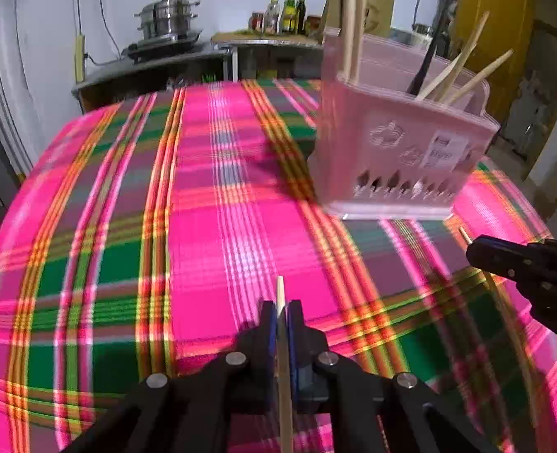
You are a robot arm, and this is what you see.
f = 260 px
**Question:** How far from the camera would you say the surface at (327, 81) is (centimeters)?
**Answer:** 17.9 centimeters

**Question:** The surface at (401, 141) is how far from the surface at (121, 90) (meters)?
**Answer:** 1.303 meters

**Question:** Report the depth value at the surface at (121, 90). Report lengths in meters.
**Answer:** 0.940 meters

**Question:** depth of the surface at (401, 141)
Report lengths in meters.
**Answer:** 0.157 meters

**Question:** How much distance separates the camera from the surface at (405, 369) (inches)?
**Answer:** 4.9 inches

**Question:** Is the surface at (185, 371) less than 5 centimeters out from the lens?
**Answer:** No

